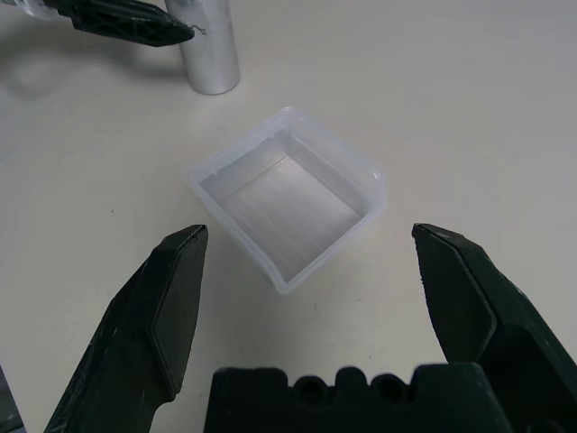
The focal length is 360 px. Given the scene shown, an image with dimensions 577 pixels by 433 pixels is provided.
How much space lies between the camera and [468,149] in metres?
0.30

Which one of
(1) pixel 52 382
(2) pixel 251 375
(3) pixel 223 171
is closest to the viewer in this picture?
(2) pixel 251 375

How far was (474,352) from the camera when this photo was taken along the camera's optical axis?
8.3cm

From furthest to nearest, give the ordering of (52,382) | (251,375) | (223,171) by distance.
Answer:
(223,171) > (52,382) > (251,375)

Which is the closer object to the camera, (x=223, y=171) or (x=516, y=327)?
(x=516, y=327)

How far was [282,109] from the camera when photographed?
1.120 ft

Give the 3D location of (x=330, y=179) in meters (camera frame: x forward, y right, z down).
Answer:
(0.289, 0.039, -0.029)

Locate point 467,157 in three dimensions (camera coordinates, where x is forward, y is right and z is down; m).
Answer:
(0.298, 0.157, -0.049)

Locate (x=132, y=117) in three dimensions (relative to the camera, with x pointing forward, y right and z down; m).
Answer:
(0.348, -0.148, -0.096)

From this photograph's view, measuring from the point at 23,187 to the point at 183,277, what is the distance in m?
0.28

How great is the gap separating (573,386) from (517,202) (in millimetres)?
247

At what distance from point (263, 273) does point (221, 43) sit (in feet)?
0.73

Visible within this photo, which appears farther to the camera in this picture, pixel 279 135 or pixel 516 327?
pixel 279 135

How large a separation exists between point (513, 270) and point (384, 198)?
100mm

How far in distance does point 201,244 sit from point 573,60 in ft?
1.46

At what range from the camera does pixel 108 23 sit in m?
0.29

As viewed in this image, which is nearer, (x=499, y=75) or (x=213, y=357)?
(x=213, y=357)

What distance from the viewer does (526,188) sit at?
0.28m

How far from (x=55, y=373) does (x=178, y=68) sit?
31.5cm

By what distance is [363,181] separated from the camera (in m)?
0.28

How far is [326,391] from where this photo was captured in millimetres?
61

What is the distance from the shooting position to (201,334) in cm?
22.5

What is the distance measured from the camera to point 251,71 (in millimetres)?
380
